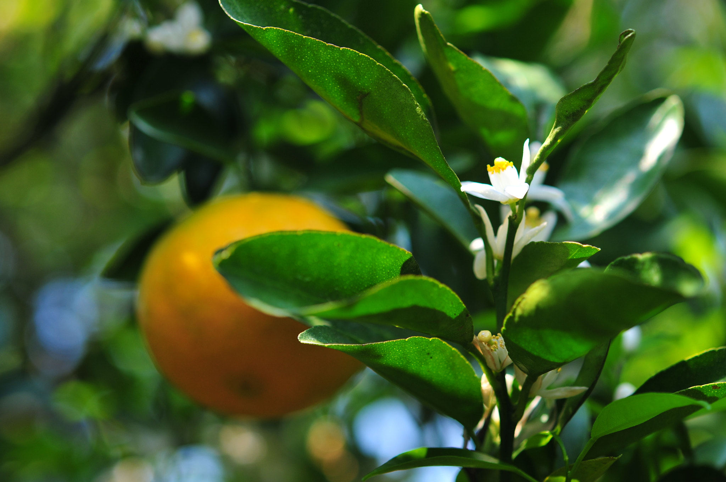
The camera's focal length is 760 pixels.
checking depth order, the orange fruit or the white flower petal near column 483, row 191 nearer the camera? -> white flower petal
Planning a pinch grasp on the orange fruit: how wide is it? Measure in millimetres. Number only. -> 74
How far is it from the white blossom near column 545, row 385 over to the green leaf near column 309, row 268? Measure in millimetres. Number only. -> 71
